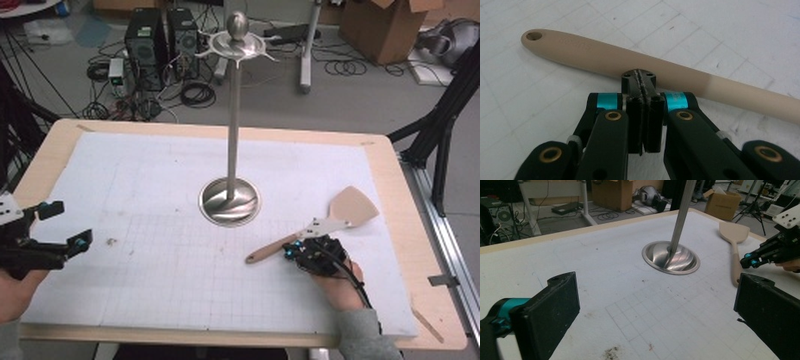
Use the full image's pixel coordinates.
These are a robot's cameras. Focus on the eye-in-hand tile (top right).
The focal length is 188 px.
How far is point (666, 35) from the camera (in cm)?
13.7
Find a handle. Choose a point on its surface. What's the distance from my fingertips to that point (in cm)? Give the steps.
Where the fingertips would meet: pixel (631, 90), depth ≈ 11.2 cm
Handle: pixel (577, 54), depth ≈ 10.6 cm
Forward = object depth - fingertip depth = 10.6 - 11.2 = -0.6 cm
Right of the fingertips ≈ -3.1 cm
Down from the fingertips ≈ -2.1 cm
Total distance = √(forward² + right² + down²) = √((-0.6)² + (-3.1)² + (-2.1)²) = 3.8 cm
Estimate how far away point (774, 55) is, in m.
0.127
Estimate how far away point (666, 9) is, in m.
0.150
